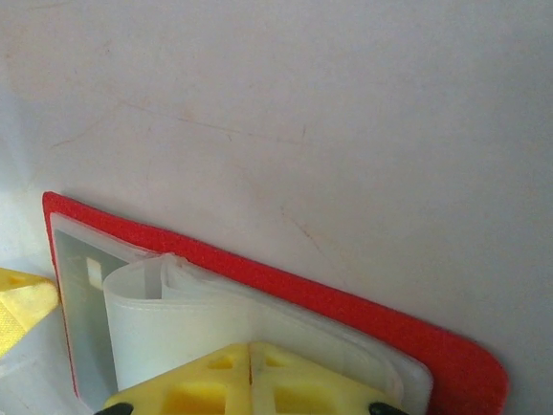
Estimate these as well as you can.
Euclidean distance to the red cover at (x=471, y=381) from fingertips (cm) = 4.8
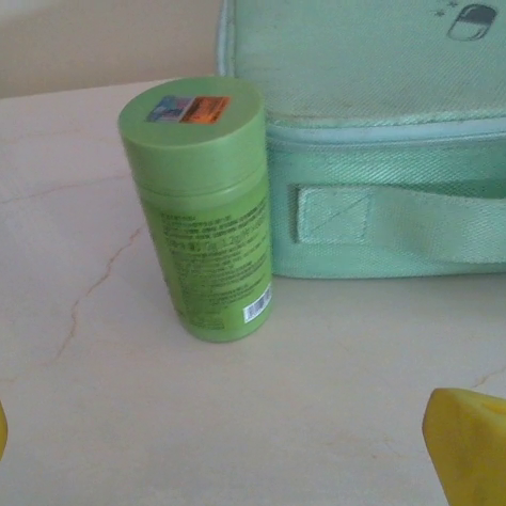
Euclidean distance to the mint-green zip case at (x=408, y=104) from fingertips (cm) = 13.3
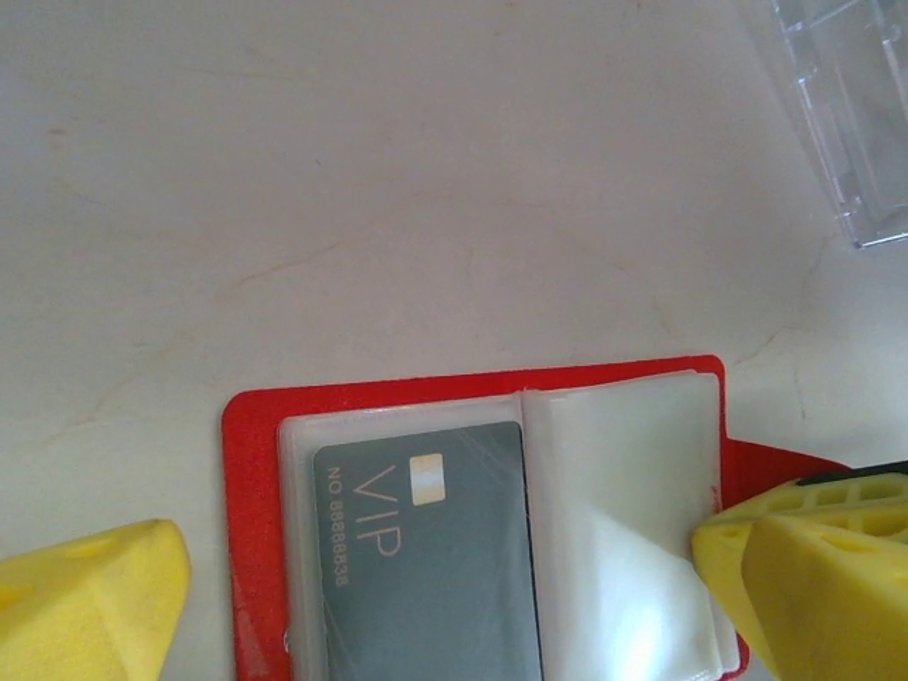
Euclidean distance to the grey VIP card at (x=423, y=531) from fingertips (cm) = 4.1
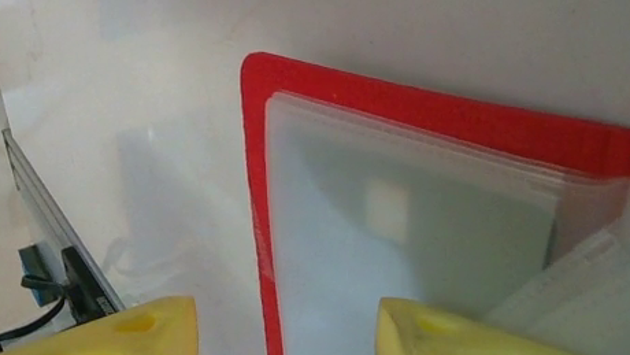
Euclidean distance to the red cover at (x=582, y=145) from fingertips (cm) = 5.5
